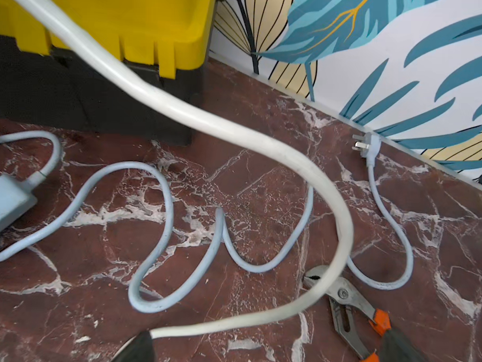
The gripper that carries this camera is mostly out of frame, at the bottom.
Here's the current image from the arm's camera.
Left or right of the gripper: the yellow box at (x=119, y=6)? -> left
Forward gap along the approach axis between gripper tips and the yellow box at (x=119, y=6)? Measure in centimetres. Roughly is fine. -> roughly 18 centimetres
